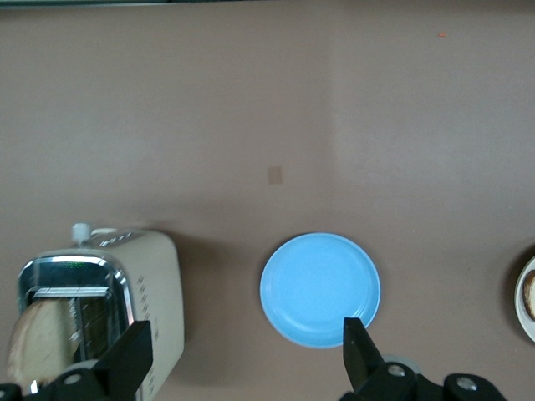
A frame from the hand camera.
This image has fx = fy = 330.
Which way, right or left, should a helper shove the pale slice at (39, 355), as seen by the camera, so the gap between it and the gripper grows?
left
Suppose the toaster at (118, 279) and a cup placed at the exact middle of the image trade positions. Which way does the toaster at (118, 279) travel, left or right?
right
